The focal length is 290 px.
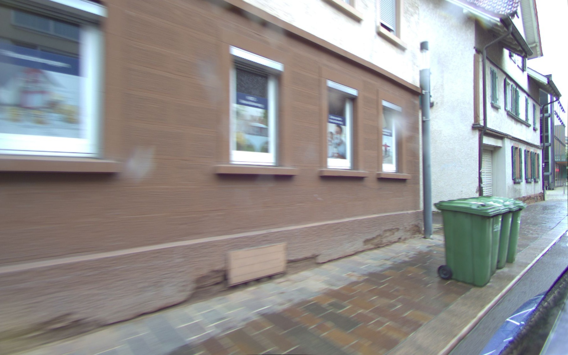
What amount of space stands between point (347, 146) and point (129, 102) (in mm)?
3821

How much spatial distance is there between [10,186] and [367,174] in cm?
492

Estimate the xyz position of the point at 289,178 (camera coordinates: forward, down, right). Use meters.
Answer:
(4.29, 0.06, 0.13)

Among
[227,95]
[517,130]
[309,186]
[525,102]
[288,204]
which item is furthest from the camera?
[525,102]

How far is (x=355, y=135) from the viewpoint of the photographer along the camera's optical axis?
5559 mm

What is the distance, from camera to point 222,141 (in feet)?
11.8

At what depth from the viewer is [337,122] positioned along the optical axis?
5.38 m

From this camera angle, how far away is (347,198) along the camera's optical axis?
523 centimetres

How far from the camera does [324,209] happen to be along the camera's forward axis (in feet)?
15.7

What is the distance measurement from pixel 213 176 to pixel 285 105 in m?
1.51

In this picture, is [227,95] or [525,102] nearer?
[227,95]

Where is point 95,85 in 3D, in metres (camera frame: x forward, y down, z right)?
(2.86, -0.83, -1.80)

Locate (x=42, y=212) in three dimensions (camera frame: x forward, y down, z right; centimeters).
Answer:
(248, 31, -201)

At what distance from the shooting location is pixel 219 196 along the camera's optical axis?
3.56 metres

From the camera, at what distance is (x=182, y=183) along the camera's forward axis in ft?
10.7

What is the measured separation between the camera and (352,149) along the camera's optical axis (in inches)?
219

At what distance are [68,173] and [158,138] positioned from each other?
33.8 inches

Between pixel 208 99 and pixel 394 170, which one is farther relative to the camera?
pixel 394 170

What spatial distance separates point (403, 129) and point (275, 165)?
3835 millimetres

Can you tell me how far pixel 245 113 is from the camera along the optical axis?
4013 mm

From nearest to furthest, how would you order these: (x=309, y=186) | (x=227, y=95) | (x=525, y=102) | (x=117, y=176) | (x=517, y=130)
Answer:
(x=117, y=176)
(x=227, y=95)
(x=309, y=186)
(x=517, y=130)
(x=525, y=102)

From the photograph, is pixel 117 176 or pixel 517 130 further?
pixel 517 130

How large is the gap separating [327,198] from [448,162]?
8.23m
